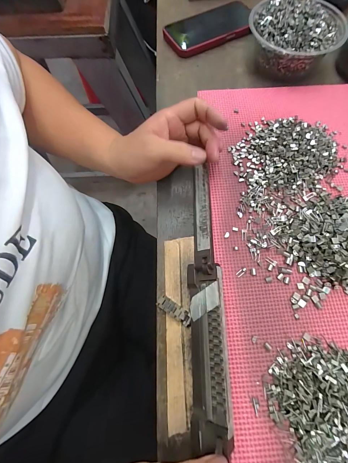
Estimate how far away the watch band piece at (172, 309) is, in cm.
22.6
